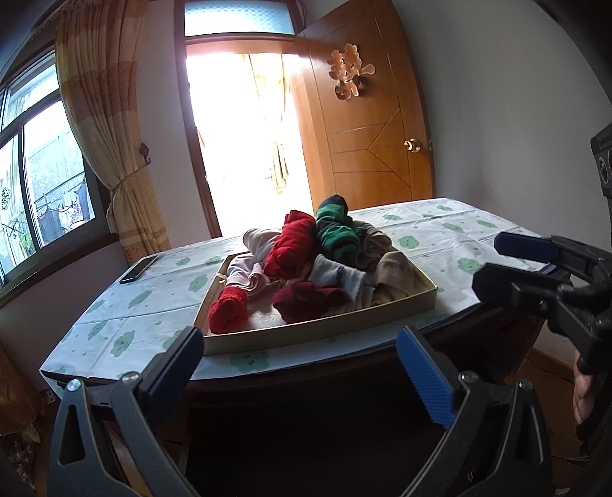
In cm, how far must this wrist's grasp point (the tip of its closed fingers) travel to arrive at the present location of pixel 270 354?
13.4

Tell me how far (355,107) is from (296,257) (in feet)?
3.651

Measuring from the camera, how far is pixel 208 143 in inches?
89.31

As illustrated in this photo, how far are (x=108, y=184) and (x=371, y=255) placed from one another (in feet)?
3.947

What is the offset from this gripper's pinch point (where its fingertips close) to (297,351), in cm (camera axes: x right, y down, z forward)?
(-0.3, 6.3, 10.8)

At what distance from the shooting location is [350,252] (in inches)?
13.21

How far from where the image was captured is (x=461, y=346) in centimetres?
24.2

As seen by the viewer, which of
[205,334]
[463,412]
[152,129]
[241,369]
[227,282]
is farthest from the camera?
[152,129]

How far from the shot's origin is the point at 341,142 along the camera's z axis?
3.980 ft

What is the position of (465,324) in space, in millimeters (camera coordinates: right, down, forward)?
(197, 76, 221)

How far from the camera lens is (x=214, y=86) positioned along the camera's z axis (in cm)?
201.1

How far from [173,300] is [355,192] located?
1165 millimetres

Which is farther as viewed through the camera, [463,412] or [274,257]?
[274,257]

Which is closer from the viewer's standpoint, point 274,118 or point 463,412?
point 463,412

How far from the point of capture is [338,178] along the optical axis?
4.479ft

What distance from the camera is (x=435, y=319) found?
0.233 metres

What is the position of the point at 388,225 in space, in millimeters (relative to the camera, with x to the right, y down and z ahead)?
(223, -88, 560)

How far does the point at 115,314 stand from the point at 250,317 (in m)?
0.328

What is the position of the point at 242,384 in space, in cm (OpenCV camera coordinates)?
(-5.9, 12.6, 21.1)

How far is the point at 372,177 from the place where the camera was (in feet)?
3.787

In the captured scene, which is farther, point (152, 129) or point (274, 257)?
point (152, 129)

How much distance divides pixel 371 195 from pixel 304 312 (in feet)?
3.605

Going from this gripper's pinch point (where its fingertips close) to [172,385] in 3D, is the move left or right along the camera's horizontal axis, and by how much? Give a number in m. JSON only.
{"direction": "left", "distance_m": 0.051}

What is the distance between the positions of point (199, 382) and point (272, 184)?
9.227ft

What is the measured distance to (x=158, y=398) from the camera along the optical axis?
0.063 metres

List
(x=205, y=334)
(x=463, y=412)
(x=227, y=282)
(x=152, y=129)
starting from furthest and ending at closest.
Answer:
1. (x=152, y=129)
2. (x=227, y=282)
3. (x=205, y=334)
4. (x=463, y=412)

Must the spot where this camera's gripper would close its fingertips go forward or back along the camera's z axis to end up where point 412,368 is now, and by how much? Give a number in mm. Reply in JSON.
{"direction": "back", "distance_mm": 43}
